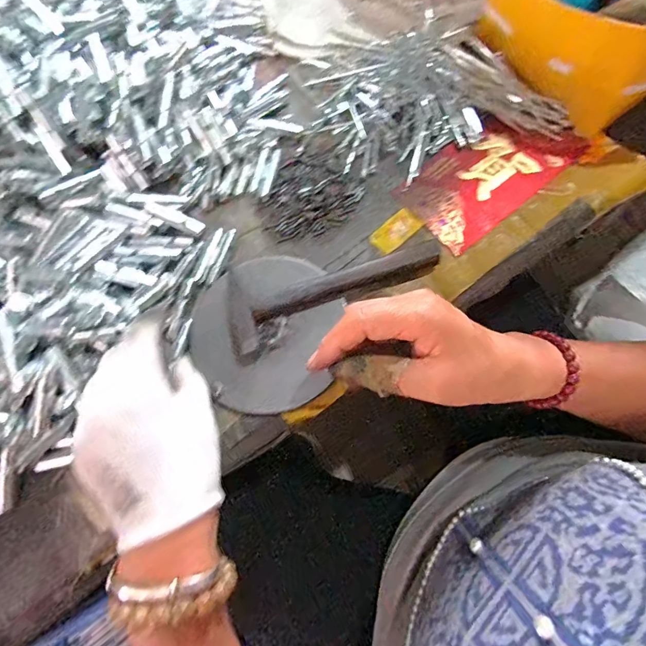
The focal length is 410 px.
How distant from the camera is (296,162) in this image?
1.237 ft

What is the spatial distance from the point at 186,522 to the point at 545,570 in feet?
0.702

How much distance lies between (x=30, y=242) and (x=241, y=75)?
0.245 m

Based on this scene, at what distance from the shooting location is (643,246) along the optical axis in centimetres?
82.9

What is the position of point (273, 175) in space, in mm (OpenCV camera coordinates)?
(-46, -138, 374)

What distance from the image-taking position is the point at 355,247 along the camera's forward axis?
35.1 cm

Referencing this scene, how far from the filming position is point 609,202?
1.099 feet

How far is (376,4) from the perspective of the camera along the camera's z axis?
0.411m

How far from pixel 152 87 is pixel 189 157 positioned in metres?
0.061

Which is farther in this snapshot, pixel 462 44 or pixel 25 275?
pixel 462 44

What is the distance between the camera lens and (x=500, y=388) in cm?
26.8

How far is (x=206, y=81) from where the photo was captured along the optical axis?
14.70 inches

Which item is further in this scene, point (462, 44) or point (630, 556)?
point (462, 44)

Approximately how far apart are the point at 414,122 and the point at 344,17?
0.510 feet

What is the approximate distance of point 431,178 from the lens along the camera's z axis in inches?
14.10

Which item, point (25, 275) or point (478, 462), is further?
point (478, 462)

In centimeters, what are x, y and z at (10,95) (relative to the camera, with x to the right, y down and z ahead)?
(-25.1, -18.5, 33.2)

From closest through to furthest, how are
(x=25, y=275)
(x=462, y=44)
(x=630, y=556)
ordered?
(x=630, y=556) < (x=25, y=275) < (x=462, y=44)

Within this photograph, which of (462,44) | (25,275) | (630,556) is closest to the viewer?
(630,556)

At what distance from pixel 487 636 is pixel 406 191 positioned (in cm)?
32.4

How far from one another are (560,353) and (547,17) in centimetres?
26.6

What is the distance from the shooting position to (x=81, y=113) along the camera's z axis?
34.0 centimetres

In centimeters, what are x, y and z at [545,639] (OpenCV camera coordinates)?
(11.7, 16.5, 21.7)
